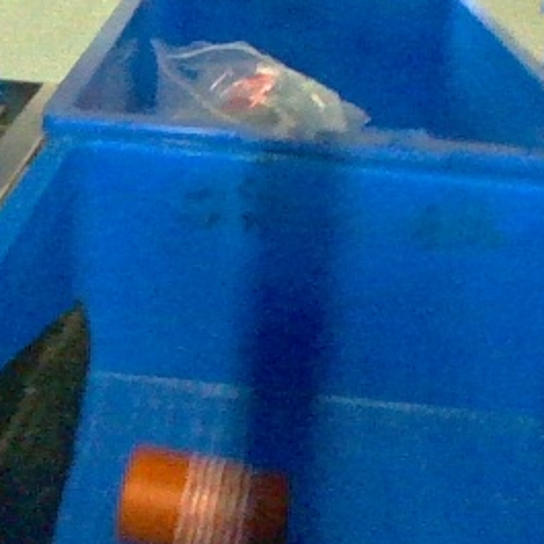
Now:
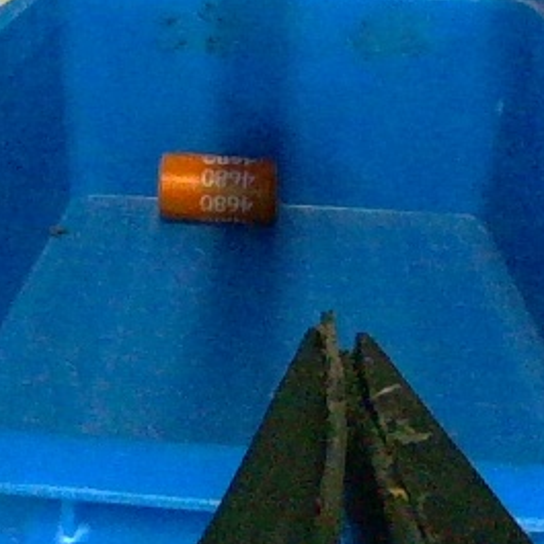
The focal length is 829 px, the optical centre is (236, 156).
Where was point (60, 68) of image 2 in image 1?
[70, 244]
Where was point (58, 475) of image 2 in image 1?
out of view
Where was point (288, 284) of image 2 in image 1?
[329, 525]
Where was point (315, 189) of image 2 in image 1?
[356, 383]
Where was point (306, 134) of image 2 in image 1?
[351, 324]
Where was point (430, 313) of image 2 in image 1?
out of view
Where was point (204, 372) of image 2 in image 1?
out of view
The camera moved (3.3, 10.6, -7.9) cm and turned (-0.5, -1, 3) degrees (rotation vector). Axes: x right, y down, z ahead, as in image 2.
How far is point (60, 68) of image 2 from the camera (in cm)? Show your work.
Same point in image 1: (70, 244)
Lens distortion: small
With the camera's turn undone = (70, 244) rotated by (0.5, 1, -3) degrees = (90, 245)
Parallax in y = 245 - 68 = 177 px
Pixels from centre = 245 - 156 = 89 px
Depth = (focal length × move down - pixels from centre × move ahead) / parallax = (829 × 10.6 - 89 × (-7.9)) / 177 = (8787.4 - (-703.1)) / 177 = 9490.5 / 177 = 53.6 cm
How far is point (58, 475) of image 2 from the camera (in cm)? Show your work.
Same point in image 1: out of view, so can't triangulate
Estimated depth ≈ 14.7 cm
